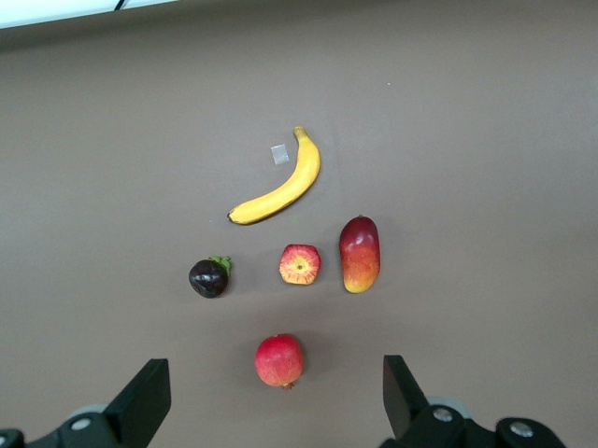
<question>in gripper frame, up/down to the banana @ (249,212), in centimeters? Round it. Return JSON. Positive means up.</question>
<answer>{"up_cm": 5}</answer>
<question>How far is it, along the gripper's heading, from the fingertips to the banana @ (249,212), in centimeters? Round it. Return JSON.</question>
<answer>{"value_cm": 42}</answer>
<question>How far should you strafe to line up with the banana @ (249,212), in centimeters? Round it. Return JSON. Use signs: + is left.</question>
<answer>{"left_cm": 7}</answer>
